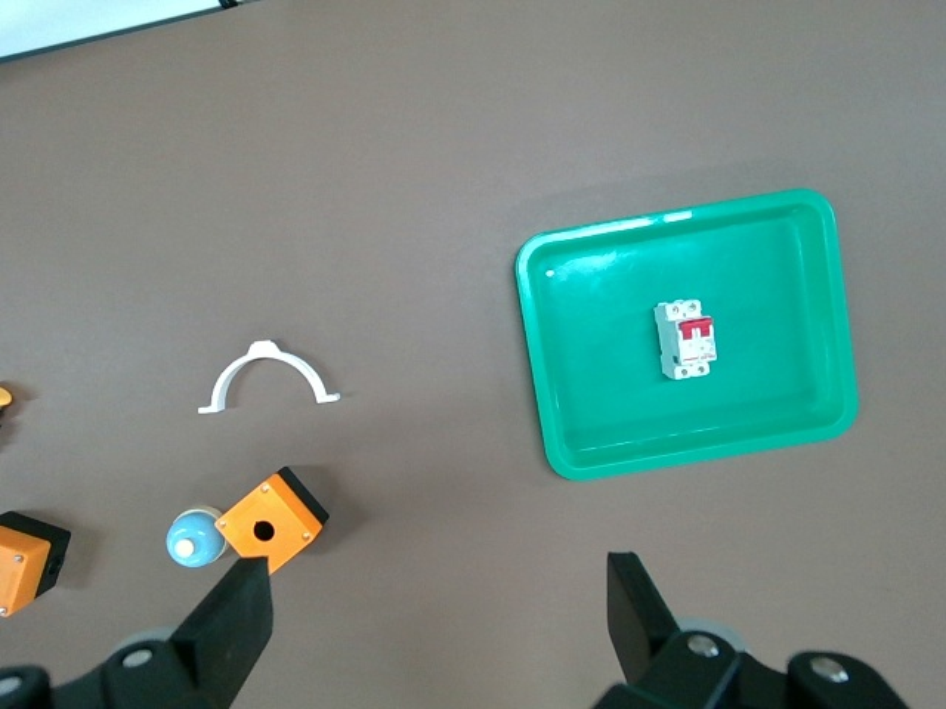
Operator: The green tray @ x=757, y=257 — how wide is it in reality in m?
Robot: 0.328 m
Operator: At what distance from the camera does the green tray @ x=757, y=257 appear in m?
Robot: 0.610 m
